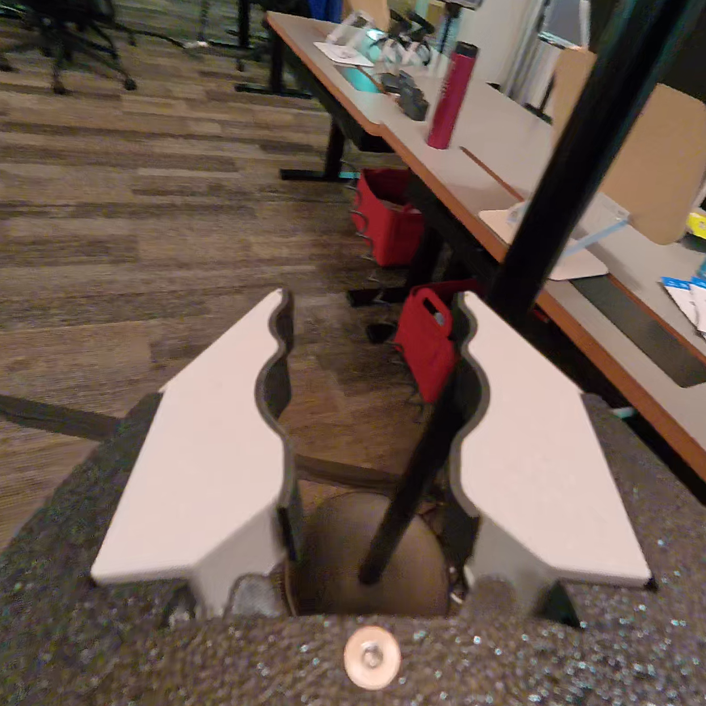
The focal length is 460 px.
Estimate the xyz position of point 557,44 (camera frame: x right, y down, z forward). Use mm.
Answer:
(704, -1061, 1507)

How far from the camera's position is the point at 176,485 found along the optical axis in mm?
76

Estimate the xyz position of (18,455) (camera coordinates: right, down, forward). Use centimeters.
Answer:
(-79.7, 24.1, 114.5)

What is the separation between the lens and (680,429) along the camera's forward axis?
1.859 feet

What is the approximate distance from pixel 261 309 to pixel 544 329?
0.729 meters

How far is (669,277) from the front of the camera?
85.1 cm

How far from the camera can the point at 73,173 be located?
2.050 meters

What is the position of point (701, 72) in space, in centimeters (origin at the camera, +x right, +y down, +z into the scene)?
(43.9, -35.4, 54.4)

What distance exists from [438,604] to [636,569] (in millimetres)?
1064

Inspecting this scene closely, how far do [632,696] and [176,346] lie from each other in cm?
154.0

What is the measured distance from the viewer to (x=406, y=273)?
78.90 inches

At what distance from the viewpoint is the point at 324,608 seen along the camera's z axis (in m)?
0.959

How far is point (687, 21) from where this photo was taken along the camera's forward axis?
290mm

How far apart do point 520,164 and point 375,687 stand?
1.275 m

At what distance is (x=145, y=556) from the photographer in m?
0.066

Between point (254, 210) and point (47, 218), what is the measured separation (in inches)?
31.47

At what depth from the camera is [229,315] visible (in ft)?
5.324
